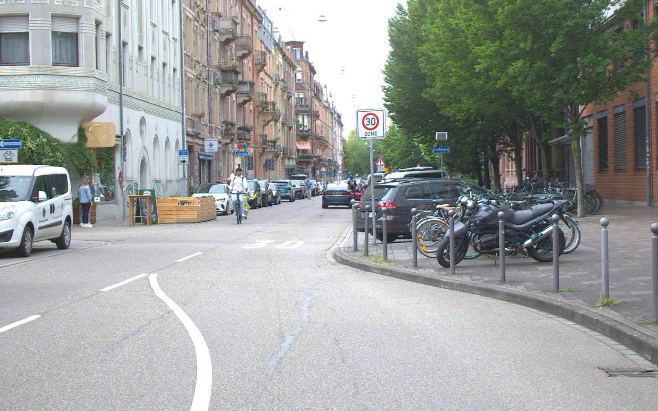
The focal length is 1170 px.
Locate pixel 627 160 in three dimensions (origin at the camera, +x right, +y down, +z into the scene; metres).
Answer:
(11.91, -1.61, 46.55)

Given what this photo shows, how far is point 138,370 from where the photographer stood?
9.64m

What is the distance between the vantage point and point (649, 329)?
1122 cm

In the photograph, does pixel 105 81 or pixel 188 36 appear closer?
pixel 105 81

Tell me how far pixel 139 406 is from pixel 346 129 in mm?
17578

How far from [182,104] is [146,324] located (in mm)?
48719

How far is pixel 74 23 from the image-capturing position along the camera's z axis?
134 ft

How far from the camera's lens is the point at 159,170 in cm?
5428

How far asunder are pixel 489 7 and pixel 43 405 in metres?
27.6

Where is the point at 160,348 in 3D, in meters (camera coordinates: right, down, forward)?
(-1.55, 1.36, 10.95)

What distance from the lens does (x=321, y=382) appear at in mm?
9056

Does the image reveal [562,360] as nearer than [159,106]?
Yes

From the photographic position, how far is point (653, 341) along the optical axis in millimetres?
10505

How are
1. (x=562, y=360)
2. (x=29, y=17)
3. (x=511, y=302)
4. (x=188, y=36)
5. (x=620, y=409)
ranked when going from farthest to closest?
1. (x=188, y=36)
2. (x=29, y=17)
3. (x=511, y=302)
4. (x=562, y=360)
5. (x=620, y=409)

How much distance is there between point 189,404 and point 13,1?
34106mm

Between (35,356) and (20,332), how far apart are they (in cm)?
170

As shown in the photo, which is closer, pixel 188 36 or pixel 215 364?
pixel 215 364

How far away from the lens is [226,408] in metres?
8.08

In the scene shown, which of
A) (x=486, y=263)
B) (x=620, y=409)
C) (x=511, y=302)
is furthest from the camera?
(x=486, y=263)

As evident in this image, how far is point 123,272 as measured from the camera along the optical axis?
19886 mm

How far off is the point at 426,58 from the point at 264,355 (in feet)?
158

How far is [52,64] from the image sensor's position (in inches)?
1572

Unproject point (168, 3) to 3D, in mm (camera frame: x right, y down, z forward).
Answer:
(-7761, -9623, 57355)
